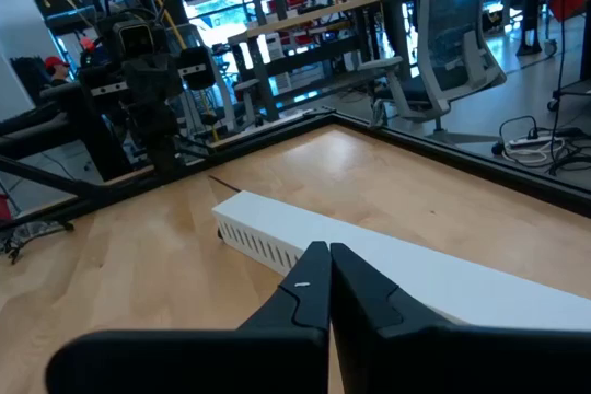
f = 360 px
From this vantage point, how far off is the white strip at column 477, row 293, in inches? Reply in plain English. 8.5 inches or so.
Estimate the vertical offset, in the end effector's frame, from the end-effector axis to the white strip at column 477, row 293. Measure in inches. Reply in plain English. Should be 3.0 inches down.
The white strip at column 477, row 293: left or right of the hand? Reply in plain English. Right, judging by the image.
